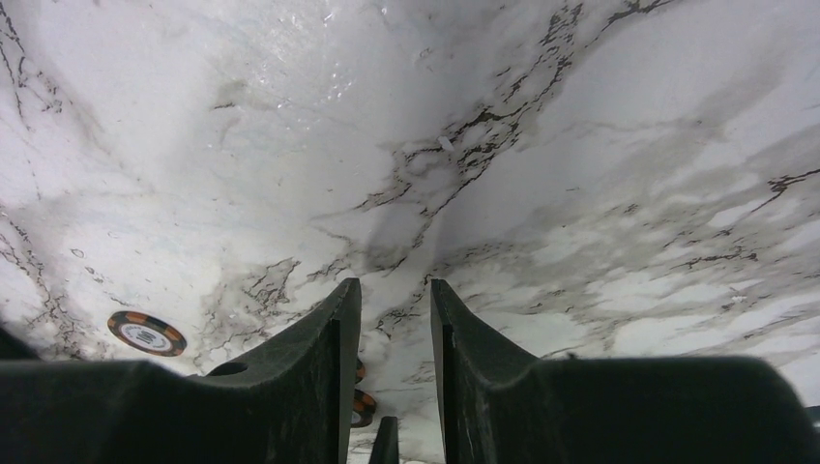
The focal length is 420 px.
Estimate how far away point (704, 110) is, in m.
0.10
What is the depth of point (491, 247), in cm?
14.2
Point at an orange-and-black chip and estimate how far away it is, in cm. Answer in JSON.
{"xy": [140, 331], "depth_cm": 21.7}
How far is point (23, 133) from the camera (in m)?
0.14
